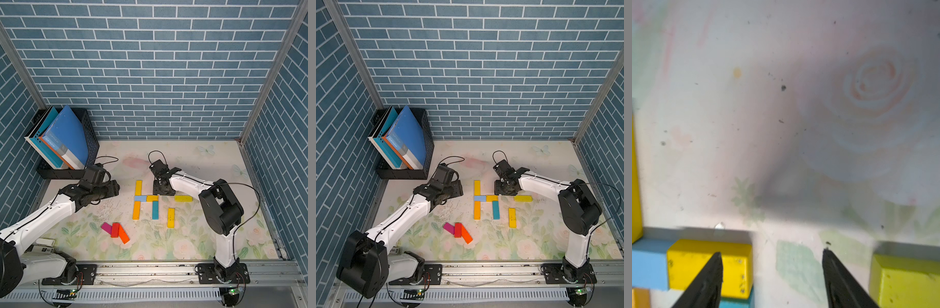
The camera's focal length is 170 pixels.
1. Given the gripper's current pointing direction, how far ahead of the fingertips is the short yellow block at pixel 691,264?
Approx. 14mm
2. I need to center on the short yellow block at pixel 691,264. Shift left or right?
Left
